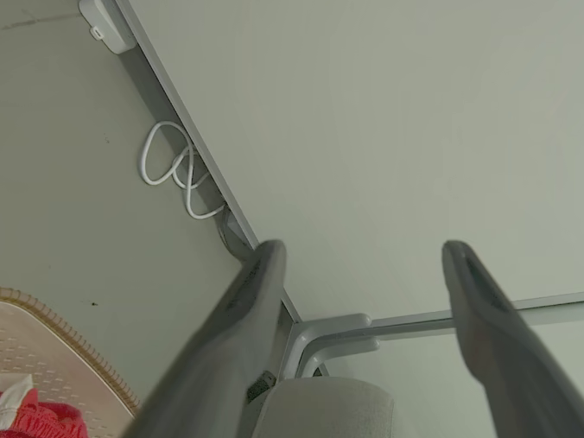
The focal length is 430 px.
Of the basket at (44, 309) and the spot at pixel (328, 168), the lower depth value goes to the basket at (44, 309).
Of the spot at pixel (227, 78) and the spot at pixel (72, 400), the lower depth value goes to the spot at pixel (72, 400).
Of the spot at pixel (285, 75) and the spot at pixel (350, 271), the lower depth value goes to the spot at pixel (285, 75).
